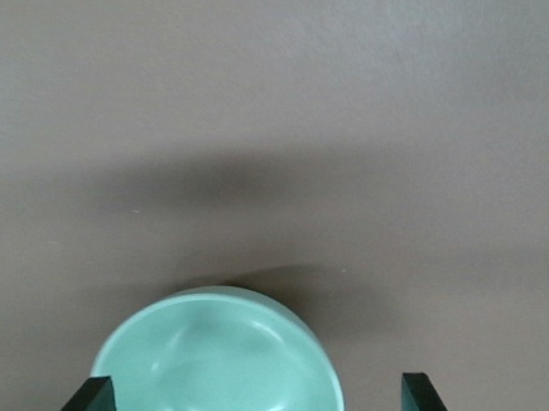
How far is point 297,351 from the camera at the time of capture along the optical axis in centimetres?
27.9

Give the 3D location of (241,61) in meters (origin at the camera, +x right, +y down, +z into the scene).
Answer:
(-0.017, -0.077, 0.261)

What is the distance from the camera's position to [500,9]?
244mm

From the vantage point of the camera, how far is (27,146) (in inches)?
11.09

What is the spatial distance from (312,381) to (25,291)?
0.182 metres

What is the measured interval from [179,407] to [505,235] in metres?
0.218

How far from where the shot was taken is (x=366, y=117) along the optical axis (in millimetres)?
262

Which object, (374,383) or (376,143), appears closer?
(376,143)

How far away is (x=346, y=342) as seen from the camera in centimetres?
29.2

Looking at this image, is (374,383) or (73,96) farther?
(374,383)

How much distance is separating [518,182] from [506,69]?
0.061 meters

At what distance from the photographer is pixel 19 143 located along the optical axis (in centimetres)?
28.2

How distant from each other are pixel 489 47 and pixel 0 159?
27.7 centimetres

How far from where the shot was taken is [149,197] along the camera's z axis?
0.925ft

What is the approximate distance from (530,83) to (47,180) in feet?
0.893

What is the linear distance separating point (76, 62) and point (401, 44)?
0.175 meters

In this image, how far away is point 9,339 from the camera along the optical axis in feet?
1.019

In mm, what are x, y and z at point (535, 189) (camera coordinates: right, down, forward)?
(143, -9, 262)

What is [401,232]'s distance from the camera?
0.274m

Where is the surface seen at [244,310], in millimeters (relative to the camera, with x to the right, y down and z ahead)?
(-17, 61, 282)
